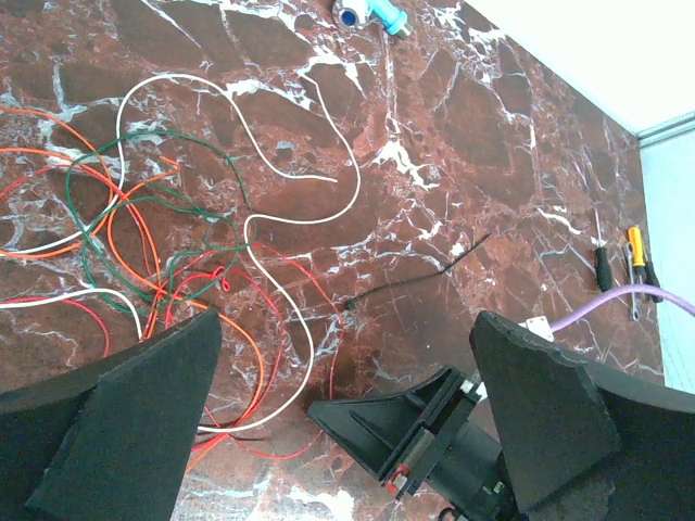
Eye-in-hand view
Q1. Tell me which of the spot at pixel (186,402) and the spot at pixel (353,337) is more distant from the lens.
A1. the spot at pixel (353,337)

Q2. Report the depth value at the spot at pixel (659,245). Round it.
A2. about 81cm

Q3. From the spot at pixel (71,439), how far is the spot at pixel (186,402)? Round it.
A3. about 5cm

Q4. Depth estimate for the spot at pixel (172,394), please. Round it.
A4. about 11cm

Q5. Find out if the spot at pixel (71,439) is farther than 4cm from the camera
Reply YES or NO.
A5. YES

Q6. Where along the depth axis is the spot at pixel (60,105), counting from the camera? Round it.
A6. about 29cm

